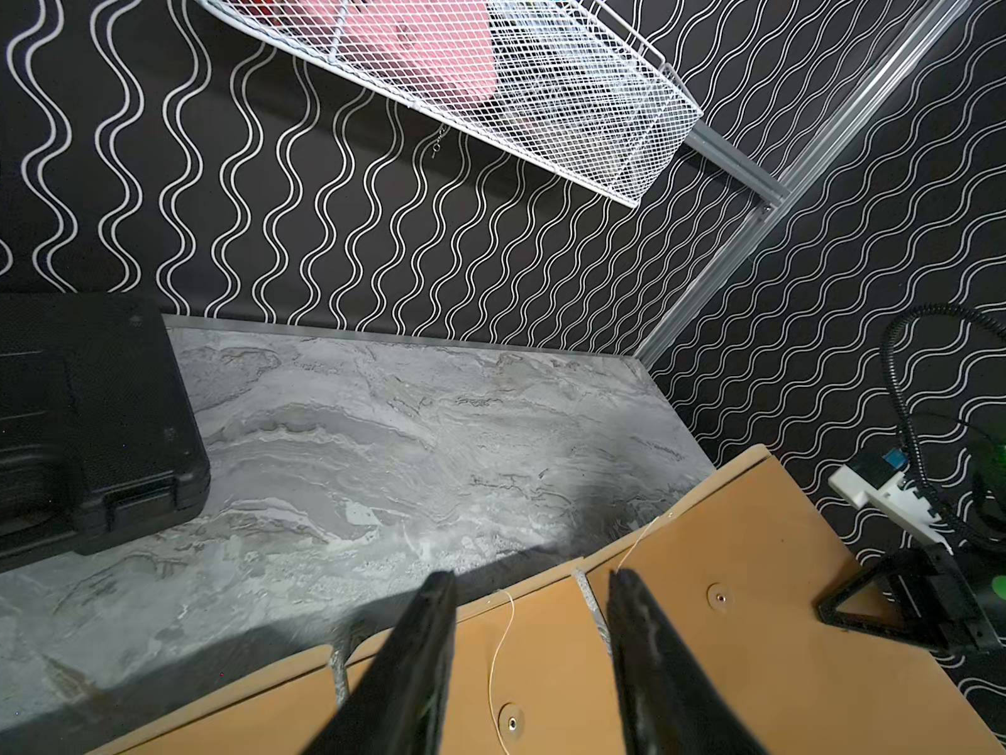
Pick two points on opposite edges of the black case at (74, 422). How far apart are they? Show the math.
Physical span ~ 18.2 cm
Edges: (74, 294), (76, 551)
Apparent span = sqrt((76 - 74)**2 + (551 - 294)**2) = 257 px
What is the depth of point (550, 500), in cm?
53.1
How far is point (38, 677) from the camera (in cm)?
23.9
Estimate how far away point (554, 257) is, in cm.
66.2
